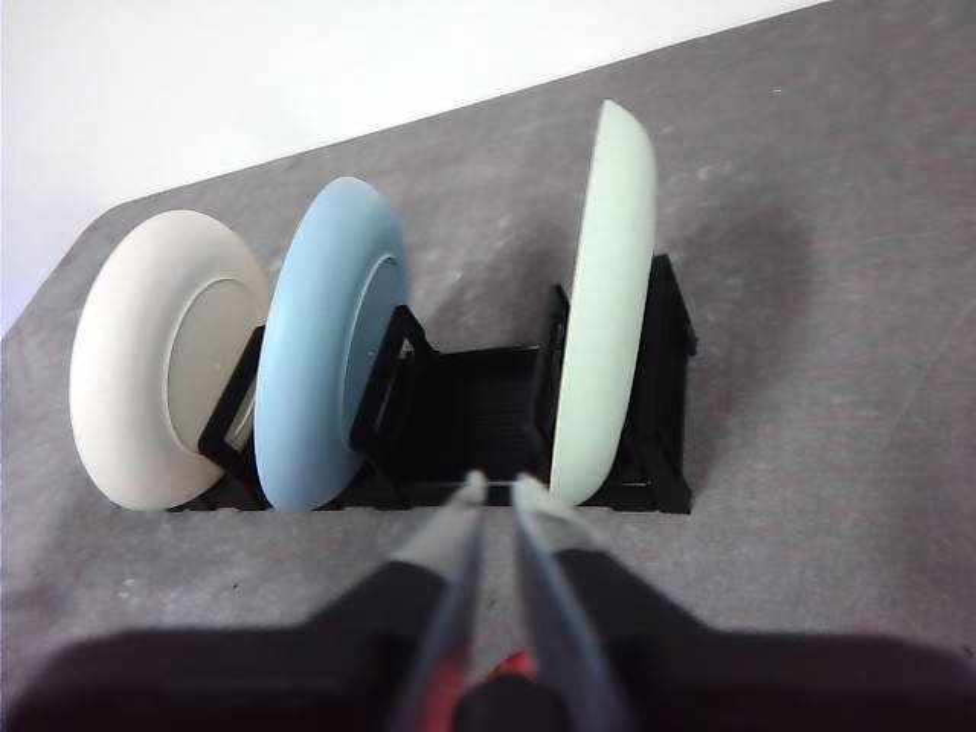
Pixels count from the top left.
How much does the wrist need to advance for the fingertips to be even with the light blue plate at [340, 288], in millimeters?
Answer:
217
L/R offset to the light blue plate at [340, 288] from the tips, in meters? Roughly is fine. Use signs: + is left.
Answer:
0.08
